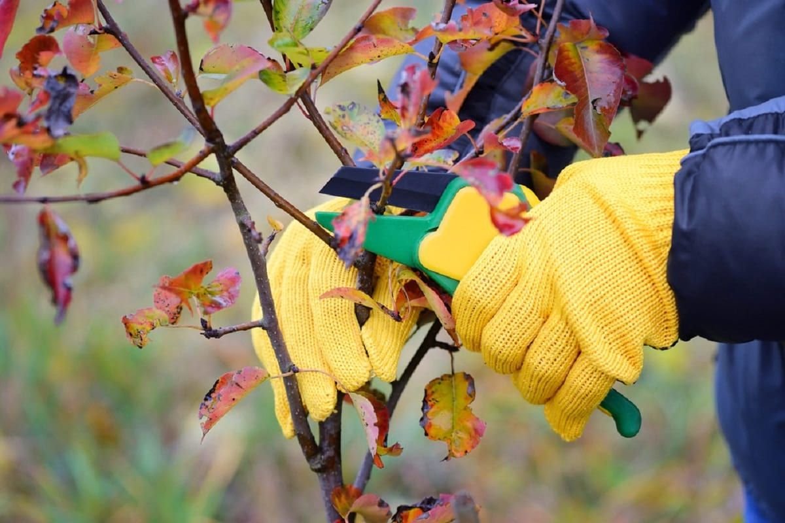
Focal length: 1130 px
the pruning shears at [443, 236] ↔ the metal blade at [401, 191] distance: 1.2 in
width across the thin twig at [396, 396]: 0.2 in
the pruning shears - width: 2.3 in
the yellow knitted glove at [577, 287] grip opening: 3.8 in
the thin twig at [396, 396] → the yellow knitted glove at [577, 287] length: 4.2 in
